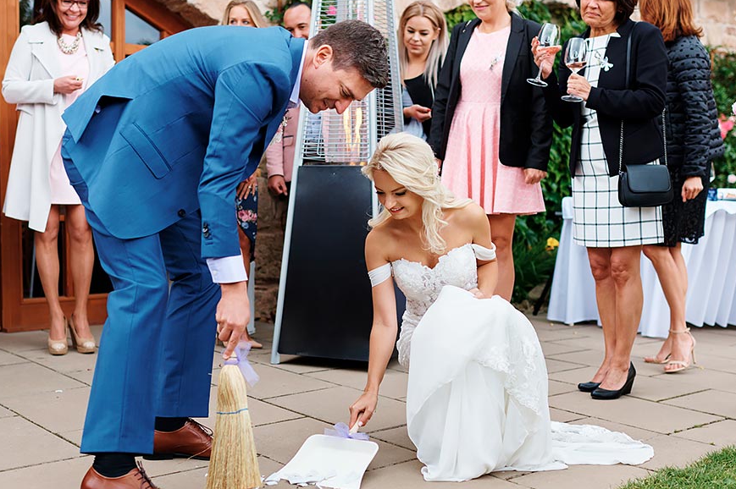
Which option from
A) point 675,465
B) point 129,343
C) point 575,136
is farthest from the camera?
point 575,136

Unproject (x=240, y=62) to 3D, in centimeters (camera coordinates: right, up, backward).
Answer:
(-35, 50, -258)

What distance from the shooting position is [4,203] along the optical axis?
530 cm

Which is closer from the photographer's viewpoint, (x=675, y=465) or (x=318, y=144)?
(x=675, y=465)

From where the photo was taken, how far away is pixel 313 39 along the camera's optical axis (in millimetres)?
2731

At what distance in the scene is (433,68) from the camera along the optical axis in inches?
218

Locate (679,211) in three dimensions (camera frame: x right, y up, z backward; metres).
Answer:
(1.78, 0.19, -5.45)

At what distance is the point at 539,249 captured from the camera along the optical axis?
23.6 ft

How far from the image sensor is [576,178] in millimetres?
4468

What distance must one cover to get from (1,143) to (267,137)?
3306 mm

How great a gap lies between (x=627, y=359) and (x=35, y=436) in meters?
2.55

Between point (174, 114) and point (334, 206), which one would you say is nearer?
point (174, 114)

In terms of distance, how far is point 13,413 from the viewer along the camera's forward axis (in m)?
3.82

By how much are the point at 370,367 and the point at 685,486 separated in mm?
1073

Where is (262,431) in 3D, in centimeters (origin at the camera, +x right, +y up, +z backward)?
(-41, -72, -365)

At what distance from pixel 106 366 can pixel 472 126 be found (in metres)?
2.64

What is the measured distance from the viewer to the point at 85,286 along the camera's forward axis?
17.2ft

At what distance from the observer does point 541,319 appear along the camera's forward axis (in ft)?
22.4

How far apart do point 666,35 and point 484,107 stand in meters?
1.10

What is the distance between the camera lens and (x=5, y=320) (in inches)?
220

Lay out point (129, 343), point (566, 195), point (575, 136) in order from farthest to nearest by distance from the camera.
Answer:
point (566, 195)
point (575, 136)
point (129, 343)

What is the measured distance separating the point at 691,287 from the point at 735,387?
1.77 meters
